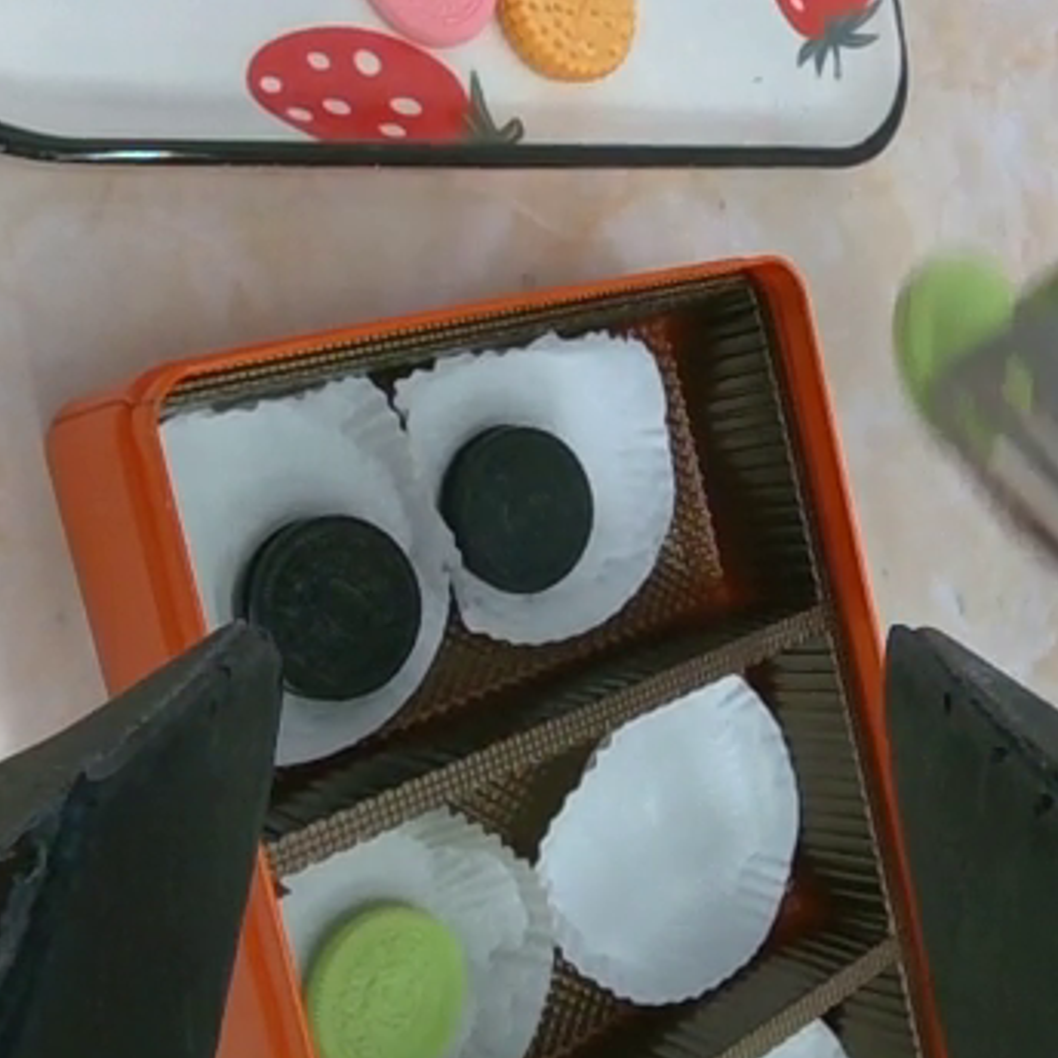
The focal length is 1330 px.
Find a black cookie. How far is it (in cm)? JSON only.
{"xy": [512, 499], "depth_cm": 36.6}
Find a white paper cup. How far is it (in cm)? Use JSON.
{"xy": [665, 850], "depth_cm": 39.8}
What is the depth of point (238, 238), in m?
0.34
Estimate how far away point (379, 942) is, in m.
0.33
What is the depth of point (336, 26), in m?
0.36
